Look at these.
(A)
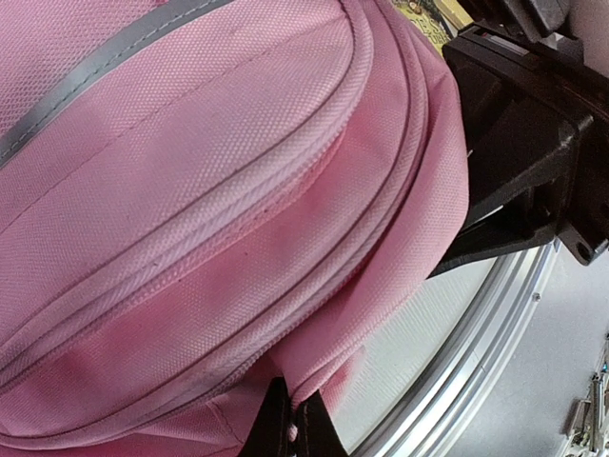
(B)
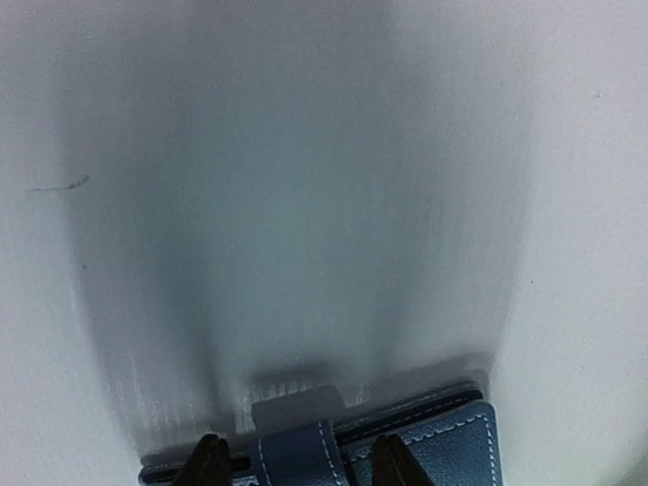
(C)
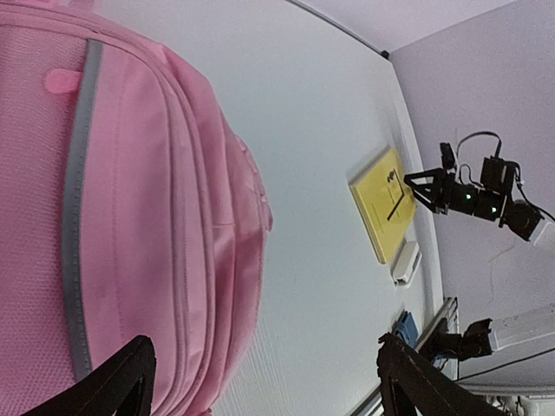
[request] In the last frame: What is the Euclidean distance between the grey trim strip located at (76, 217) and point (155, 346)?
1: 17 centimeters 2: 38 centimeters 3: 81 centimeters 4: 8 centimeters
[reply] 4
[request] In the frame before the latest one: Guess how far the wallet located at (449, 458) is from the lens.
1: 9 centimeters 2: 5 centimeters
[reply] 1
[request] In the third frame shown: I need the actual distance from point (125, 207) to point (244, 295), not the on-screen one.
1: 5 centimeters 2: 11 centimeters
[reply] 2
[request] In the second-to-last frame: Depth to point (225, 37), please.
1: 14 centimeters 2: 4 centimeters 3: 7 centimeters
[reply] 3
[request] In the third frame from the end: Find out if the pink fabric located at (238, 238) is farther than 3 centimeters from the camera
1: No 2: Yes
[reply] 2
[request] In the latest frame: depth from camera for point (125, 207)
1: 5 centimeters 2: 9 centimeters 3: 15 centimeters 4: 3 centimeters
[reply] 3
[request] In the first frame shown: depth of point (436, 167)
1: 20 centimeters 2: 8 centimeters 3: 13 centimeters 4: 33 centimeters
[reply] 2
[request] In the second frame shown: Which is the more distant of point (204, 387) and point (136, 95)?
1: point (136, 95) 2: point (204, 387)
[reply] 2
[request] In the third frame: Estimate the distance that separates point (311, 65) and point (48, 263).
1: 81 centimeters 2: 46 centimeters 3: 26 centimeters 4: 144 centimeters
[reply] 2
